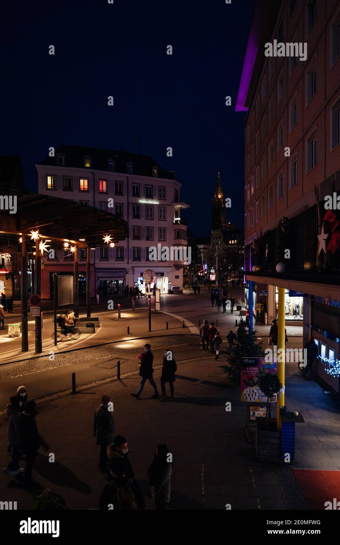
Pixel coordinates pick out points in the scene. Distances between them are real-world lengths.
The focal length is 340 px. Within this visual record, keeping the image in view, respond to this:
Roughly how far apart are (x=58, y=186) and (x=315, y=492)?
1901 inches

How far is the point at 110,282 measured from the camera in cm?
5138

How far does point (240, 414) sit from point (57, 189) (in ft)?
148

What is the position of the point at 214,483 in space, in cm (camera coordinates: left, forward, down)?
(-84, 633, 393)

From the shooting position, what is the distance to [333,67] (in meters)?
10.4

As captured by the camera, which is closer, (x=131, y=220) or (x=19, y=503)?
(x=19, y=503)

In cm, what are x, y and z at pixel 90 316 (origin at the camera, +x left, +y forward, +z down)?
(676, 2908, 377)

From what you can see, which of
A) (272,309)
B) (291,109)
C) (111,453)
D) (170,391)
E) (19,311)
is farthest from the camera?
(19,311)

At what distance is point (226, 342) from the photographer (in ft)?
64.8

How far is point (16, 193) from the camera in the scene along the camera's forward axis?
14.0 m

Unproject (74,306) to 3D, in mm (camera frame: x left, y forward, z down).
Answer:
(7145, 25531, 2578)

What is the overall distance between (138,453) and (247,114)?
32549 mm

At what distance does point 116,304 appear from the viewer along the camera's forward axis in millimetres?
40250

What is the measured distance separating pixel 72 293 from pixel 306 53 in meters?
19.2

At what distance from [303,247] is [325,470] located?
5.33 metres

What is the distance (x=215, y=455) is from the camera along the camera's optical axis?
7.34 metres

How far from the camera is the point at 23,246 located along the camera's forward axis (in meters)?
17.1

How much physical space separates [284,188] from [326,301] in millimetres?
7873

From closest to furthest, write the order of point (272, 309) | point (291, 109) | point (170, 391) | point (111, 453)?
point (111, 453) < point (170, 391) < point (291, 109) < point (272, 309)

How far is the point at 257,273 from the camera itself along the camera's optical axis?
1171cm

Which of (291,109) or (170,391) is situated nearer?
(170,391)

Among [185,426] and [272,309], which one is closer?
[185,426]

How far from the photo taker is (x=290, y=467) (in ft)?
22.5
